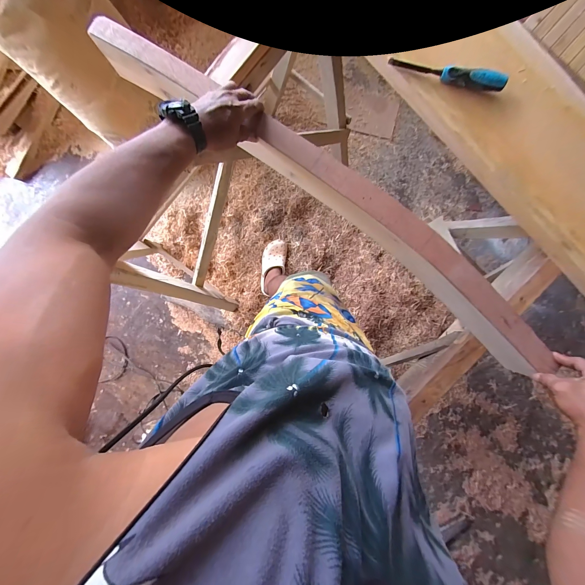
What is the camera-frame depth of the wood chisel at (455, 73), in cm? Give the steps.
Opposite edges: (388, 64), (508, 77)
Actual span across the view: about 24.6 cm
Span in the image = sqrt((508 - 388)^2 + (77 - 64)^2) = 121 px
Focal length: about 260 px
Depth = focal length * actual span / span in the image = 260 * 24.6 / 121 = 52.9 cm
